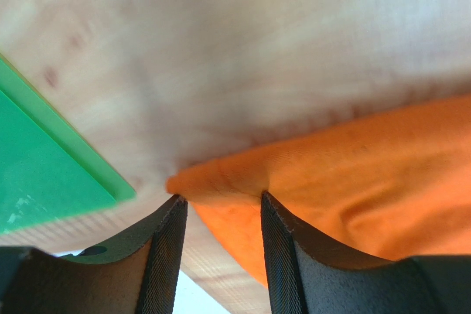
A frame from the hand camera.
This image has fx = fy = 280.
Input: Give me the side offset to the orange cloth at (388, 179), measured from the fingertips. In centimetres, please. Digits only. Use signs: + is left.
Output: -7.7
